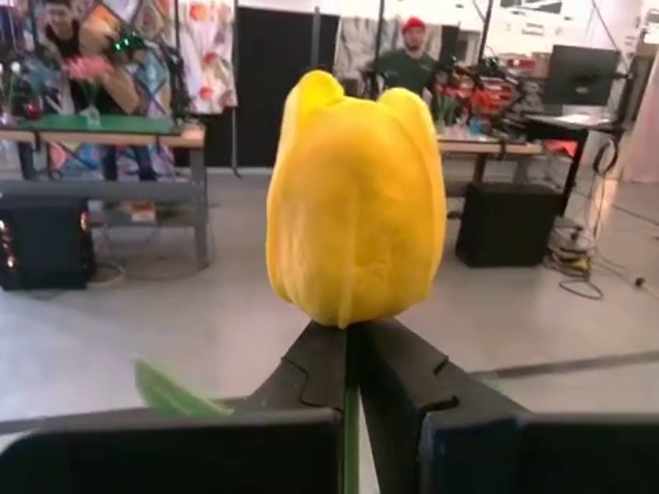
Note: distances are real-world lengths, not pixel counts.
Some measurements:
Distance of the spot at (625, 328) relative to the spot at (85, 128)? 335 cm
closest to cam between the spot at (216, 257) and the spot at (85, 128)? the spot at (85, 128)
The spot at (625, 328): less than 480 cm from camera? yes
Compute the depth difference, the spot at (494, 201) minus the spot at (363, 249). 303 cm
